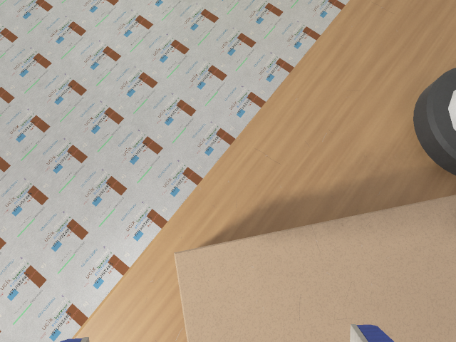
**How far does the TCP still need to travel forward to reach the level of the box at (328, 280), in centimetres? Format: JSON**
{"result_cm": 6.1}

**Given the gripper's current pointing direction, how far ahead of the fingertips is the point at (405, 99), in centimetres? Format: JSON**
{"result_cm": 16.9}

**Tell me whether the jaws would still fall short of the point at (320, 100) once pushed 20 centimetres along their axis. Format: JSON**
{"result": false}

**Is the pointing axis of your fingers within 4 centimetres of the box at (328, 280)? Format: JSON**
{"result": false}

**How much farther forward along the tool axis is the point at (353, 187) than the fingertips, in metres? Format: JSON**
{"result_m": 0.141}

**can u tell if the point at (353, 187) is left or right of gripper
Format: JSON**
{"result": "right"}

